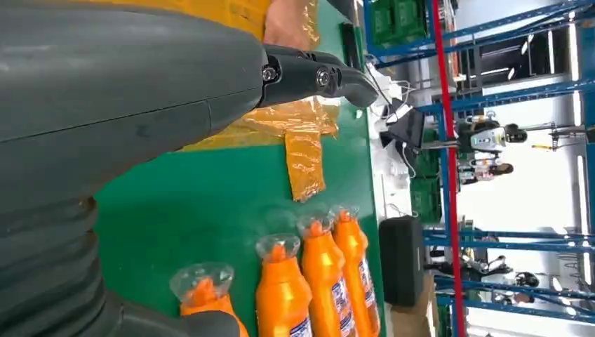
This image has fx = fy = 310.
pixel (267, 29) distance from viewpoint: 0.450 metres
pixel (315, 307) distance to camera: 0.499 metres
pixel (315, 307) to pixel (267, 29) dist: 0.443 metres
